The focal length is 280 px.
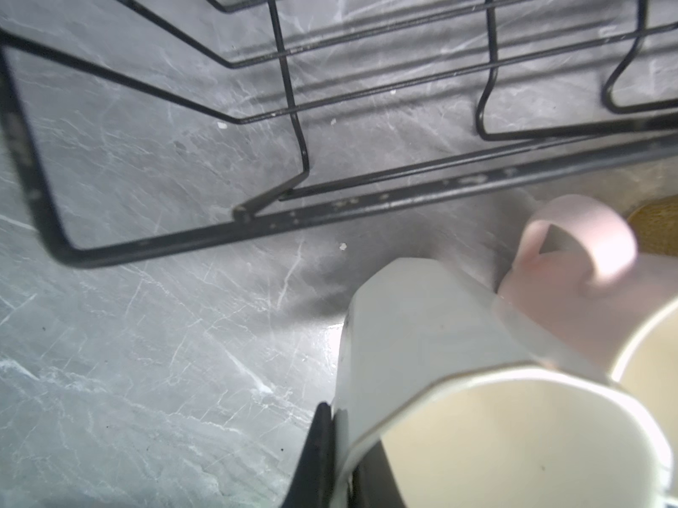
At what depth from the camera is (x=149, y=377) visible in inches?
8.38

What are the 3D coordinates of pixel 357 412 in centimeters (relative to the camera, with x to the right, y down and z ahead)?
(0.4, 3.7, 6.9)

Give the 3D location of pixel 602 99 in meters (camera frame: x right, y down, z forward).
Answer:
(0.156, -0.086, 0.162)

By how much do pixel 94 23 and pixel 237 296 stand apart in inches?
6.81

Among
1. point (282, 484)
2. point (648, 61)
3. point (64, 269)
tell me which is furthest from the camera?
point (282, 484)

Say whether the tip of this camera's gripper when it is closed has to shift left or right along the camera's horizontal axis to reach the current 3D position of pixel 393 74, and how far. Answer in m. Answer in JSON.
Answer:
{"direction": "right", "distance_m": 0.029}

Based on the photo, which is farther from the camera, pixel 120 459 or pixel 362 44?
pixel 120 459

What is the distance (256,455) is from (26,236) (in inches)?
8.51

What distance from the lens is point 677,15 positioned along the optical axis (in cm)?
15.3

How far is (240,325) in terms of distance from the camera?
20.3 centimetres

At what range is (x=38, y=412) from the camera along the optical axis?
0.221 meters

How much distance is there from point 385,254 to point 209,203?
119 millimetres

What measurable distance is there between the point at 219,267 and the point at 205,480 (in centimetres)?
16.3

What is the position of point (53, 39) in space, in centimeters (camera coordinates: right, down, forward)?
(-16.9, -12.0, 17.5)

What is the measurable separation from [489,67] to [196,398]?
0.930ft

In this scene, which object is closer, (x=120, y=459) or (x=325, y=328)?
(x=325, y=328)

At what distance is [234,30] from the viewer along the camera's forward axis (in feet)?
0.546

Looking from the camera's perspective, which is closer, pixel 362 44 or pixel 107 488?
pixel 362 44

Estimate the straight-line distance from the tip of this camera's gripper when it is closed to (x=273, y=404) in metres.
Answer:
0.140

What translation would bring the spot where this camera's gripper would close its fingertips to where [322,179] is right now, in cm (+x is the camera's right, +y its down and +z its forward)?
(-1.4, -9.5, 8.5)

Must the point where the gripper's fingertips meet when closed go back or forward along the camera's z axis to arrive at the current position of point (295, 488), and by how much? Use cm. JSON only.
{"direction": "back", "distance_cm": 3.3}

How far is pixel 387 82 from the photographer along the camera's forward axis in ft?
0.547

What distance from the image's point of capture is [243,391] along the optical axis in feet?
0.694

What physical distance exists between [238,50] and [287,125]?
4.7 cm

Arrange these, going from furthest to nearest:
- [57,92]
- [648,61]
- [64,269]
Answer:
[64,269] → [57,92] → [648,61]

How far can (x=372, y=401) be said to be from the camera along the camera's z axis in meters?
0.068

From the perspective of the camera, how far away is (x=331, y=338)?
202 millimetres
